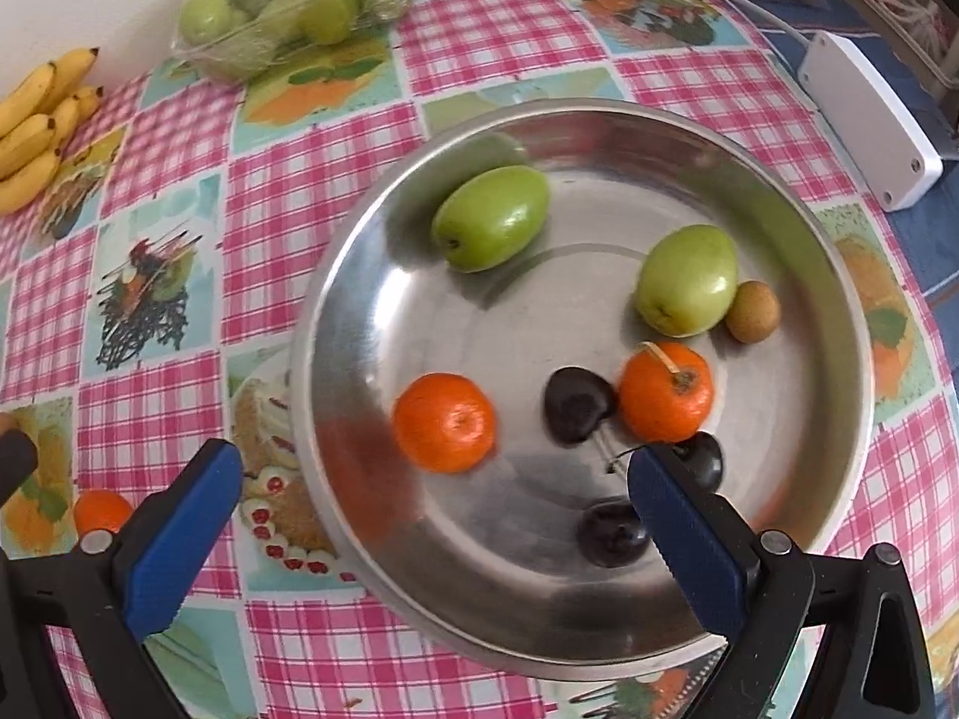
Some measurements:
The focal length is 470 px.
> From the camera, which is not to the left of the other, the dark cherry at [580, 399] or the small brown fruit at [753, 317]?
the small brown fruit
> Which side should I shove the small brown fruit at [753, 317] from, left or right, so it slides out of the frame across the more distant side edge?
right
